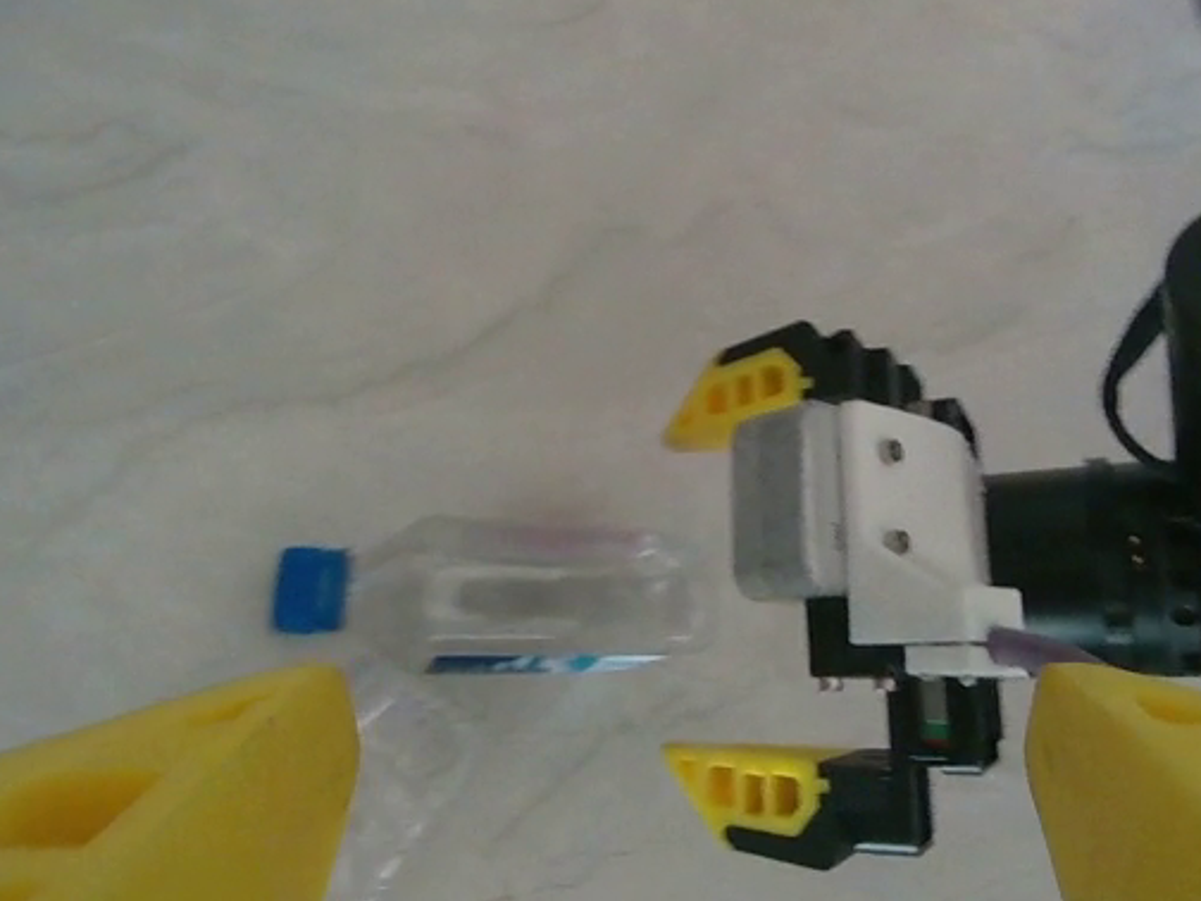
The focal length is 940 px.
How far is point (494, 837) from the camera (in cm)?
36.0
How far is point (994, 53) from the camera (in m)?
0.658
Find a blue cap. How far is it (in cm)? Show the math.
Pixel: (313, 573)
Edges: (310, 547), (310, 632)
Size in pixels = 632 - 547 = 85 px
True size: about 2.9 cm
Distance = focal length * true size / size in pixels = 940 * 2.9 / 85 = 32.1 cm
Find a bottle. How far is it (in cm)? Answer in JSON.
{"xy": [456, 594], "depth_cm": 38.3}
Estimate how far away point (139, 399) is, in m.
0.355
